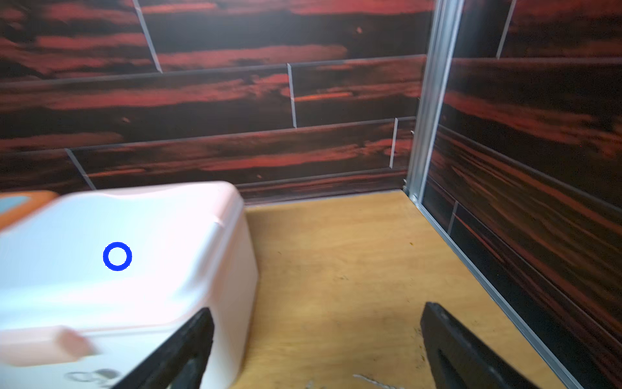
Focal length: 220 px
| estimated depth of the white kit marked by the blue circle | 17.5 cm |
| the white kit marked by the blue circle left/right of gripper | left |
